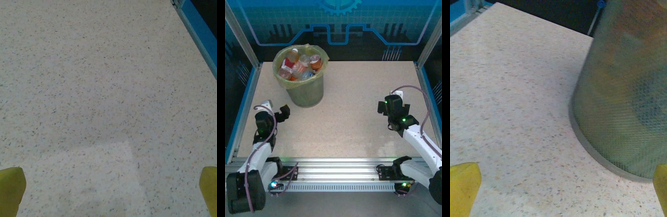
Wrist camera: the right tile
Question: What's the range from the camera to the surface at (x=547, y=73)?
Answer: It's 33.8cm away.

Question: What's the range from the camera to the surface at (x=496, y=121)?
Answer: It's 24.3cm away.

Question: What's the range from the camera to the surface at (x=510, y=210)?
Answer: It's 18.0cm away.

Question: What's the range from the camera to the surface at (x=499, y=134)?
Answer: It's 23.1cm away.

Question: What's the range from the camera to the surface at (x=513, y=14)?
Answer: It's 45.6cm away.

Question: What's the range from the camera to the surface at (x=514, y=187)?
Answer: It's 19.5cm away.

